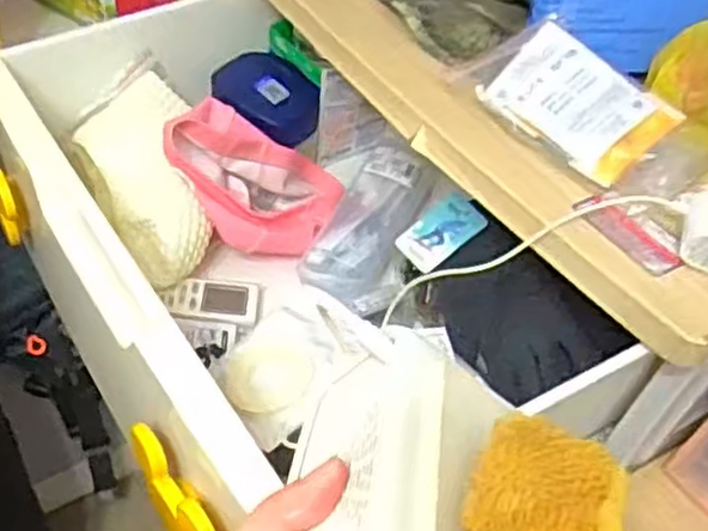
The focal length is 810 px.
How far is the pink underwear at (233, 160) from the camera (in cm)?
74.3
